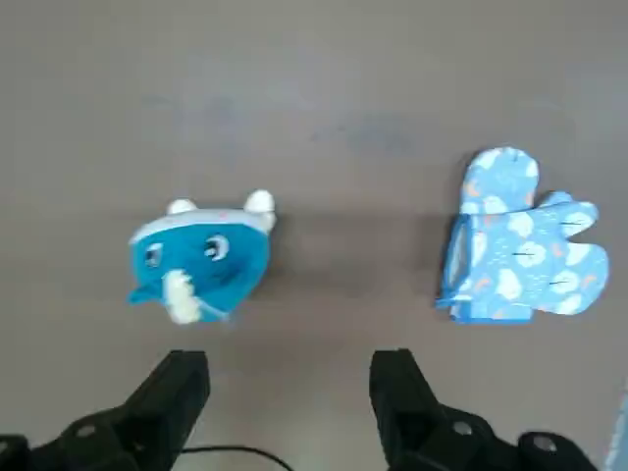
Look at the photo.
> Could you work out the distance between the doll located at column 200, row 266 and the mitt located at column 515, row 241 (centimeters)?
Approximately 42 centimeters
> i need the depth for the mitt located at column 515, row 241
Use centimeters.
Approximately 52 centimeters
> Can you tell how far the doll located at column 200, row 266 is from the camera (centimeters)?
Approximately 35 centimeters
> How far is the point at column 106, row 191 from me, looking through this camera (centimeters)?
Approximately 50 centimeters
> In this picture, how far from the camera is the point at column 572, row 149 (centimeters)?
Approximately 55 centimeters
